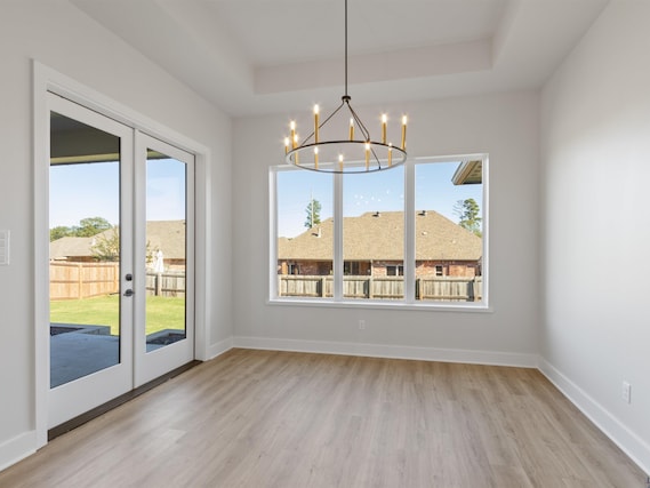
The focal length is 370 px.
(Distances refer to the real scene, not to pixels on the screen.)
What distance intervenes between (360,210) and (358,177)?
0.42m

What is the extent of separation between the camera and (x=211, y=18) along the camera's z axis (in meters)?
3.16

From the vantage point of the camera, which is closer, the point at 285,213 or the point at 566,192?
the point at 566,192

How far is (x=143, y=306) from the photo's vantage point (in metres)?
3.40

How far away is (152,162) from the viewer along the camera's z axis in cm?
353

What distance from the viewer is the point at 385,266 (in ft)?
14.6

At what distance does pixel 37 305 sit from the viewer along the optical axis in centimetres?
233

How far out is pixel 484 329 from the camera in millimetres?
4025

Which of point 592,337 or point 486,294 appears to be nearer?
point 592,337

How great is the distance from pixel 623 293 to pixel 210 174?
3.95m

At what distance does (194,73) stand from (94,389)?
289 centimetres

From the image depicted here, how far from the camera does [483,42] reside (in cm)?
344

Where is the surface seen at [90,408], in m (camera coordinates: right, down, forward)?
(-1.80, 1.26, 2.86)

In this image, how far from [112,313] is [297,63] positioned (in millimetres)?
3031

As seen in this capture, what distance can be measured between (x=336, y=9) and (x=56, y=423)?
12.4ft

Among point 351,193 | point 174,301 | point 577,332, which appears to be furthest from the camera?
point 351,193

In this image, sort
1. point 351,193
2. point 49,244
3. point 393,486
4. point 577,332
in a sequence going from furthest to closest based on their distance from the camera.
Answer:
point 351,193, point 577,332, point 49,244, point 393,486

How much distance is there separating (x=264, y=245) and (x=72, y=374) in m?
2.43

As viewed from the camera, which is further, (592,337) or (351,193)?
(351,193)

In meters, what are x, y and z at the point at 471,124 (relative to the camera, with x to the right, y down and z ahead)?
(1.63, -1.34, 4.05)

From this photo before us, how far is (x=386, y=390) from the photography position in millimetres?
3282

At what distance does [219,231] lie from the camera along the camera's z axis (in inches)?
176

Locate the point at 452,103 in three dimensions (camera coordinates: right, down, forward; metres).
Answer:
(1.45, -1.58, 4.10)
